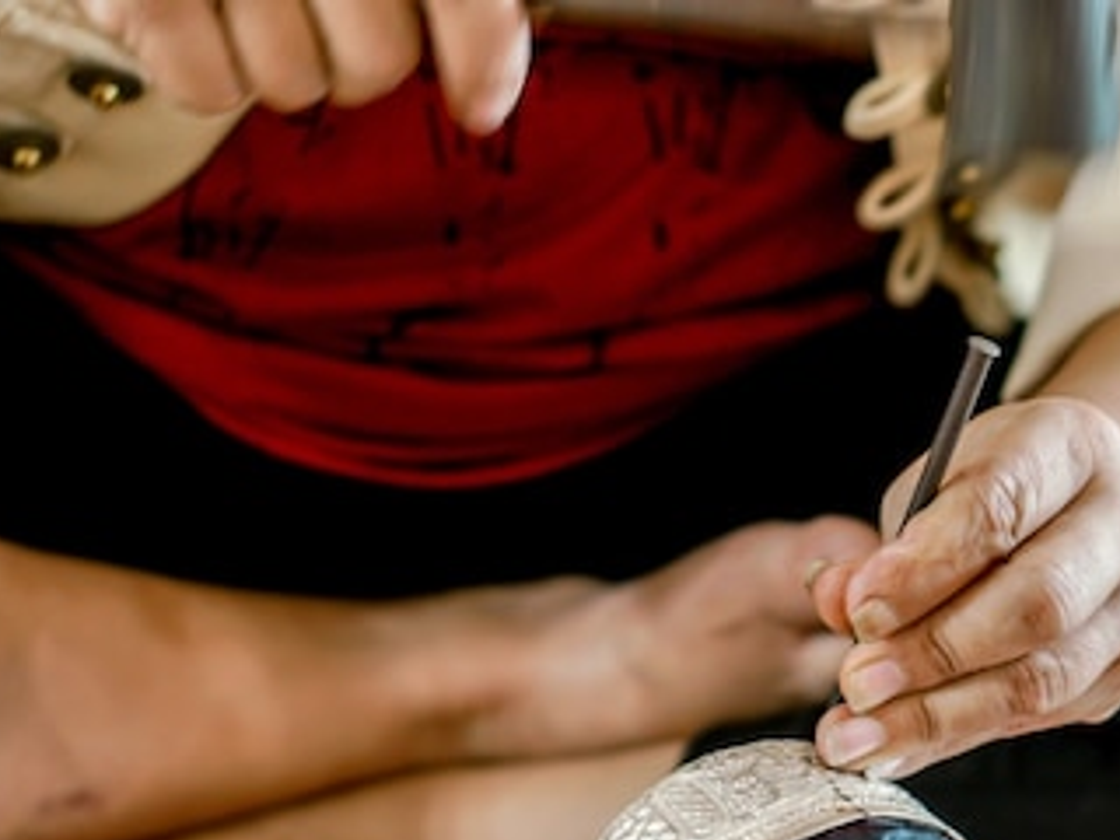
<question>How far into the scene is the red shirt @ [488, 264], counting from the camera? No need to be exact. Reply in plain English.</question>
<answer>The red shirt @ [488, 264] appears at a camera distance of 1.7 metres.</answer>
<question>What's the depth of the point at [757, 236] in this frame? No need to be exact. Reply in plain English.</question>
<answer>The estimated depth of the point at [757, 236] from the camera is 1.7 metres.</answer>
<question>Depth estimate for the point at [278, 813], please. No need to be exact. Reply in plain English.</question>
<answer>From the look of it, the point at [278, 813] is 1.7 metres from the camera.</answer>
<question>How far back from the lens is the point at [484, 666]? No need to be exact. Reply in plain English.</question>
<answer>Relative to the camera, the point at [484, 666] sits at a depth of 1.7 metres.</answer>
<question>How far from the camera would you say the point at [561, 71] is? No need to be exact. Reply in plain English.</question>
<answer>From where the picture was taken, the point at [561, 71] is about 1.6 metres away.</answer>
